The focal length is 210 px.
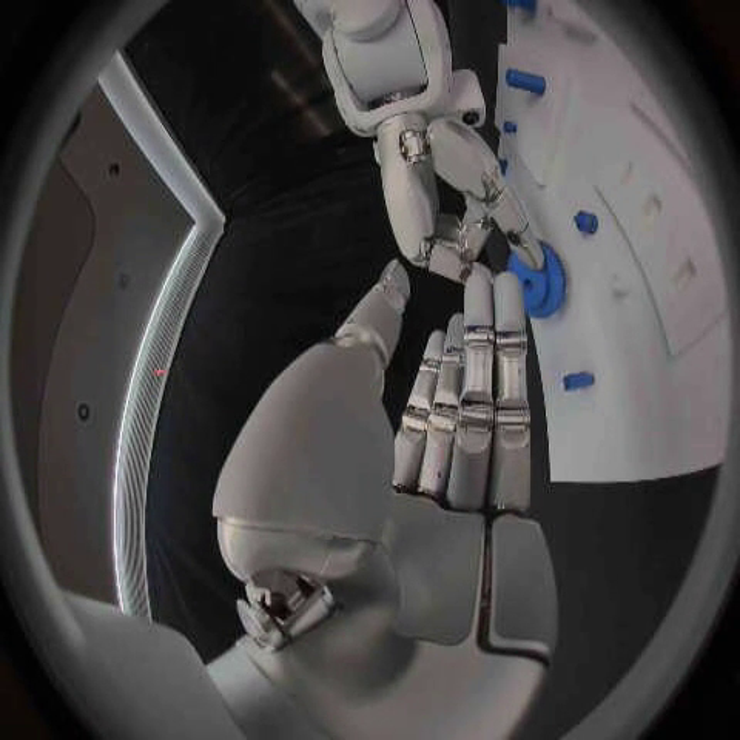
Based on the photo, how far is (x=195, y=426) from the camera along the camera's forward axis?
2.242 feet

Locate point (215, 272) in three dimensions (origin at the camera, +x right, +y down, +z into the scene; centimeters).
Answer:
(-100.0, -48.6, 105.0)

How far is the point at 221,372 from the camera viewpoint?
755mm

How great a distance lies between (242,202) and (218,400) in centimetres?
137.5

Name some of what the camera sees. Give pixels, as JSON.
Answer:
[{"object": "gear", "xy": [537, 281]}]

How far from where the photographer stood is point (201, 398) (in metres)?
0.73

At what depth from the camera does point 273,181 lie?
4.196 ft

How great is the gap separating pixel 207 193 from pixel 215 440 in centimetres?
145.1

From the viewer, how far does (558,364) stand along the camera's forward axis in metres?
0.17

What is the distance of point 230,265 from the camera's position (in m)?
1.03

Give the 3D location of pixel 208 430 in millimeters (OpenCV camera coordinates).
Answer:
(-655, 198, 669)

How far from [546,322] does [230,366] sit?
97.2cm

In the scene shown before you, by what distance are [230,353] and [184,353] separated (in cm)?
39.9

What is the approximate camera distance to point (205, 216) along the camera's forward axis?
1083 millimetres

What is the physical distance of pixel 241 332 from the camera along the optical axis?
80.9 centimetres

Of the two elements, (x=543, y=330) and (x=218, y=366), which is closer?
(x=543, y=330)

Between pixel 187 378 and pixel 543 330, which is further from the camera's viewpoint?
pixel 187 378
